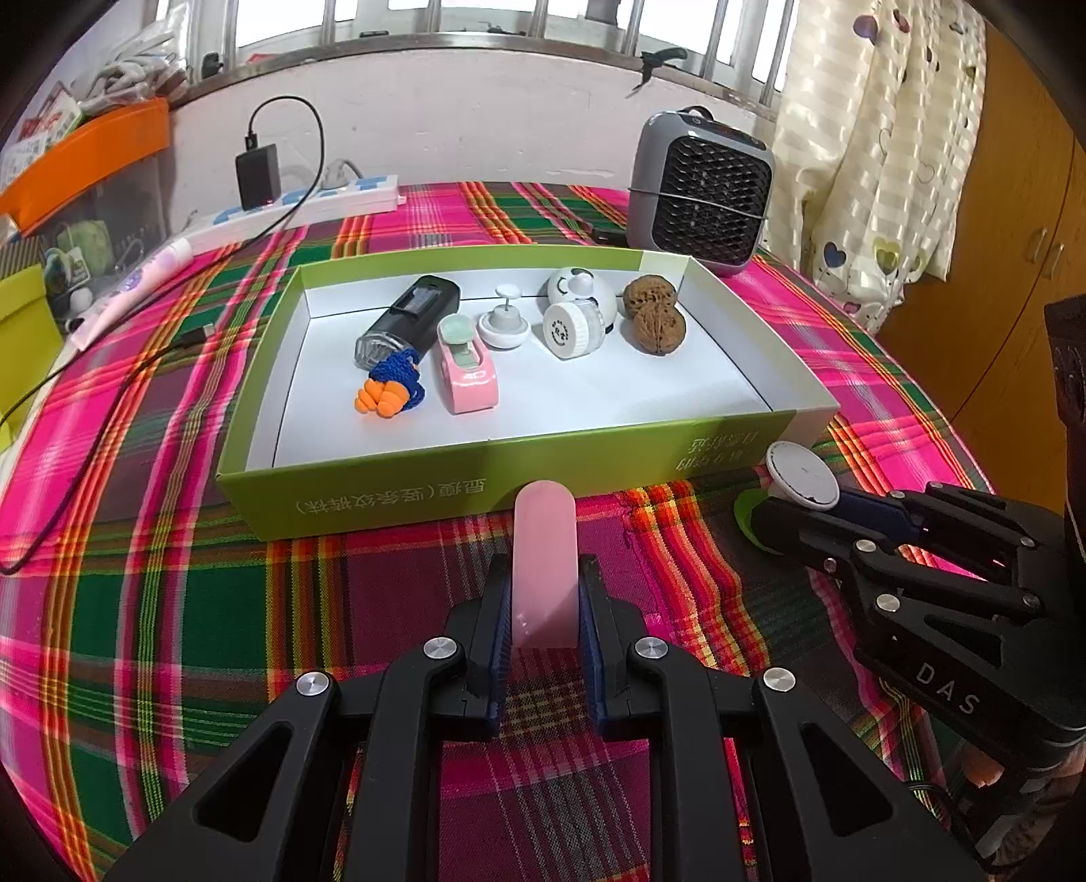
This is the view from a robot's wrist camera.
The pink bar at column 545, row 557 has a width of 0.017 meters.
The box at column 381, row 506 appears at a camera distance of 0.119 meters.
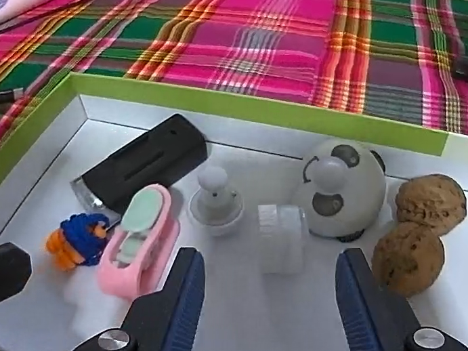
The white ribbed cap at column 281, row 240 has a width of 0.016 meters.
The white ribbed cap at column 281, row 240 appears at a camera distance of 0.150 meters.
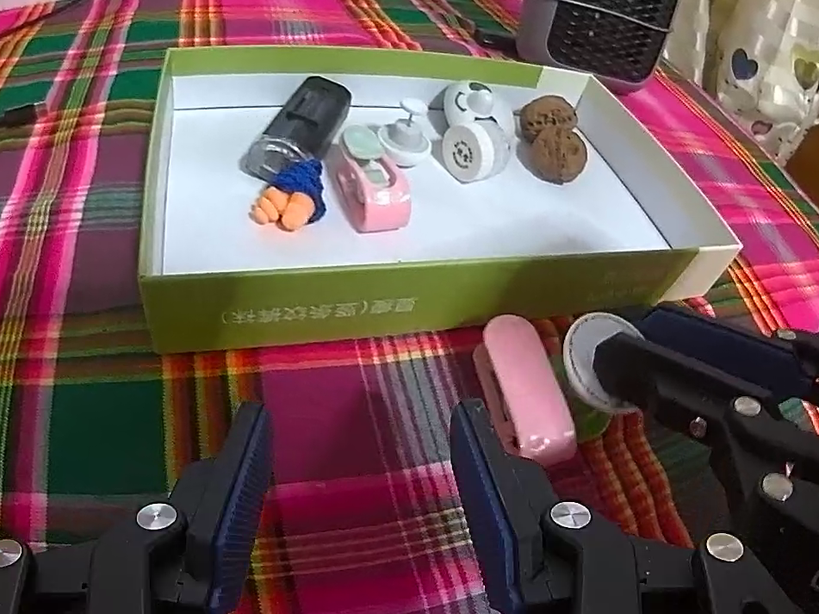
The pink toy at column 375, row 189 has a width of 0.027 meters.
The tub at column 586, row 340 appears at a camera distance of 0.146 meters.
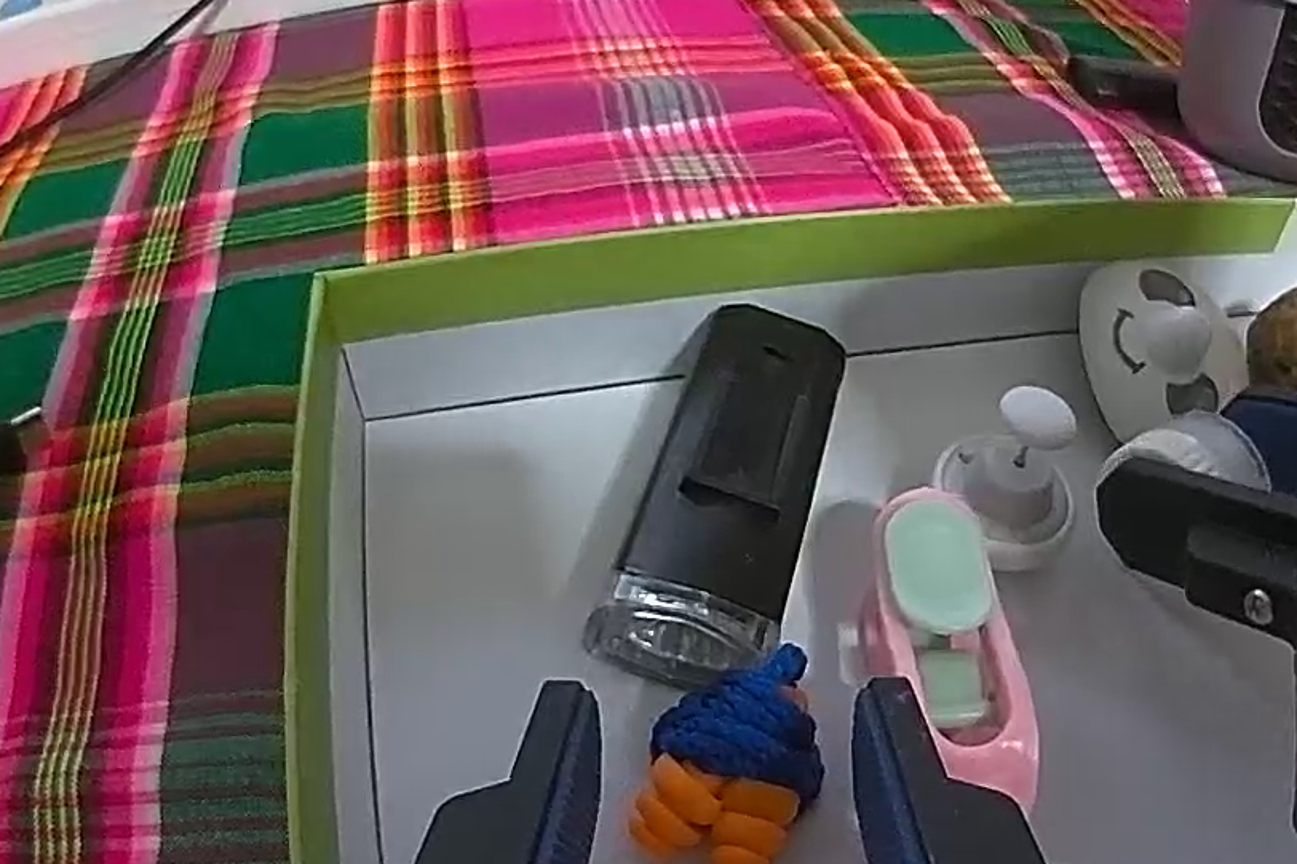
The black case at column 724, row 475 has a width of 0.024 meters.
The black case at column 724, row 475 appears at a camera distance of 0.142 meters.
